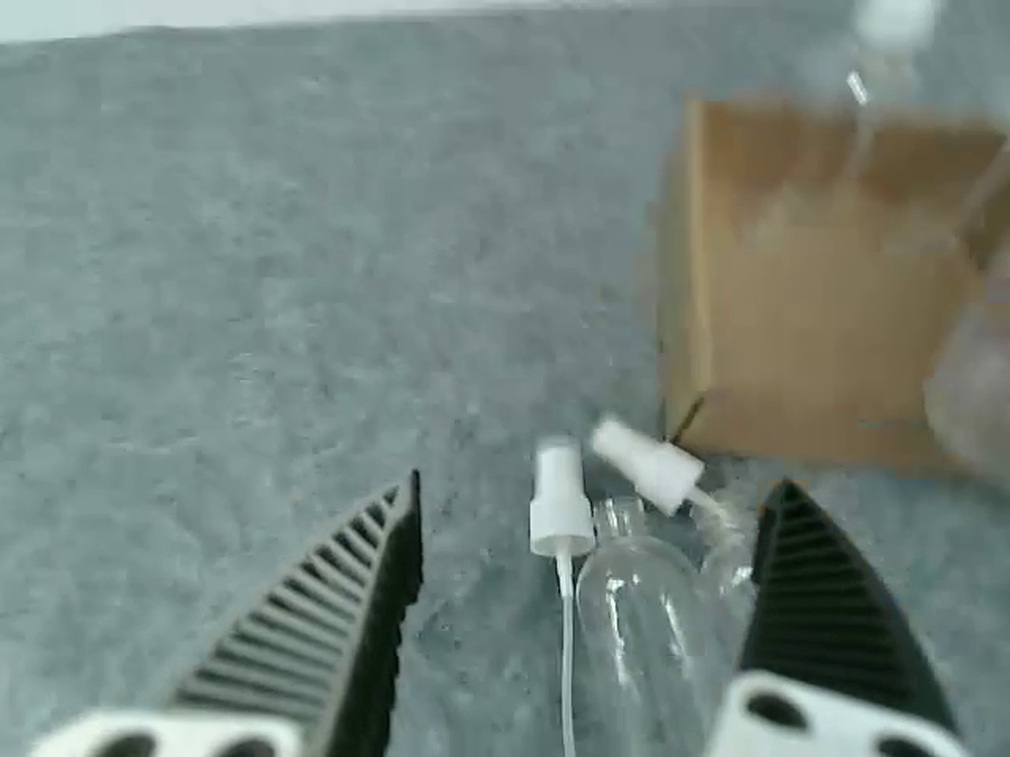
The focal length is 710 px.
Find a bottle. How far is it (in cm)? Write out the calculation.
Position in the image: (660, 677)
Edge pixels: (584, 640), (710, 617)
Size in the image = sqrt((710 - 584)**2 + (640 - 617)**2) = 128 px
True size ~ 4.5 cm
Depth = focal length * true size / size in the image = 710 * 4.5 / 128 = 25.0 cm
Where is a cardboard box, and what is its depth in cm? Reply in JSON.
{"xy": [805, 322], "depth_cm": 31.5}
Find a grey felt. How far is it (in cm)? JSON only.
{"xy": [321, 261], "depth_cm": 32.6}
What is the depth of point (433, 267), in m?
0.326
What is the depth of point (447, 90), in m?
0.389
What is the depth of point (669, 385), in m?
0.288
